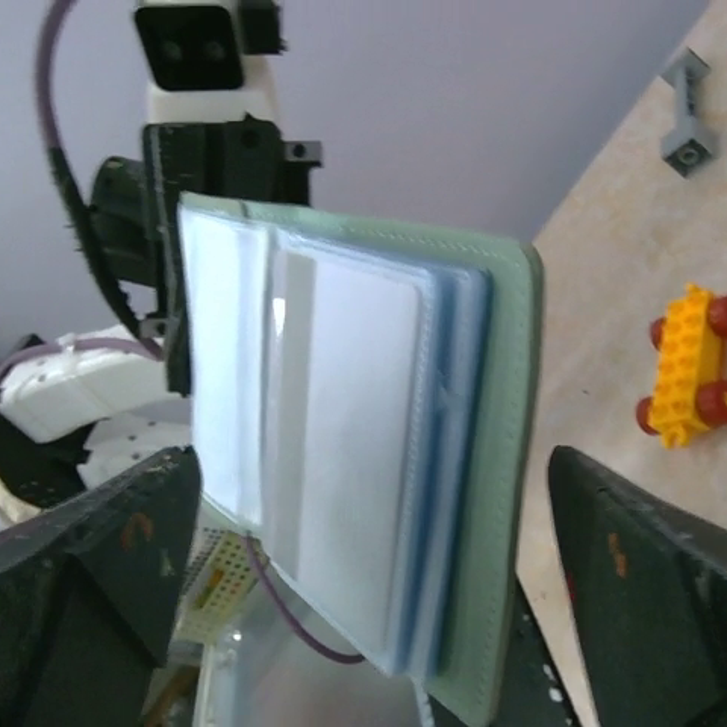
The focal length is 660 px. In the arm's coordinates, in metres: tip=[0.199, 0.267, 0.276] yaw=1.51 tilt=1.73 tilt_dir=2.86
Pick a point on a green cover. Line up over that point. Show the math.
Green cover: at (464, 685)
Going straight down, the gripper lands at: (369, 458)
Offset right in the image ≈ -0.012 m, ignoring height (the point only appears right of the landing spot because of the viewpoint)
Offset up in the image ≈ -0.038 m
Image right, in the arm's axes = (cos(yaw), sin(yaw)) = (cos(1.51), sin(1.51)) = (0.061, 0.998)
Image up, in the arm's axes = (-sin(yaw), cos(yaw)) = (-0.998, 0.061)
Move = offset right · image right + offset up · image up = -0.012 · (0.061, 0.998) + (-0.038) · (-0.998, 0.061) = (0.037, -0.014) m
Goal = tip + move = (0.199, 0.267) + (0.037, -0.014) = (0.236, 0.253) m
Distance to move = √(0.037² + (-0.014)²) = 0.040 m
Lined up before moving (within 0.02 m)? 0.040 ≥ 0.02, so no
